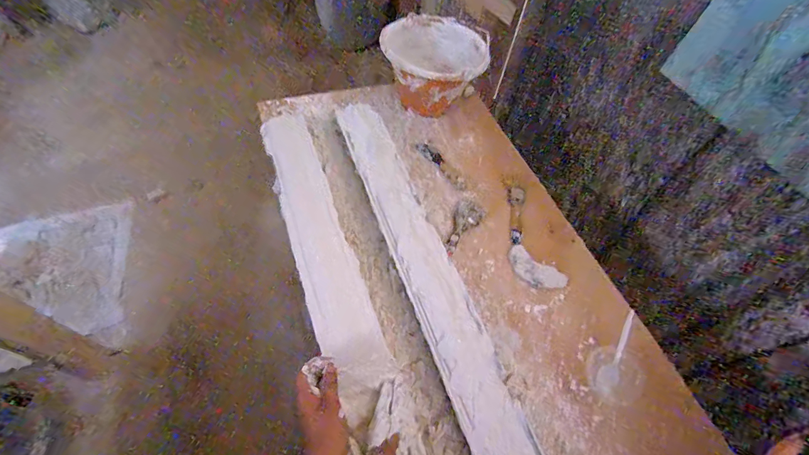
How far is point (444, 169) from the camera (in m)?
0.924
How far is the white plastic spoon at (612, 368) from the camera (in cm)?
68.9
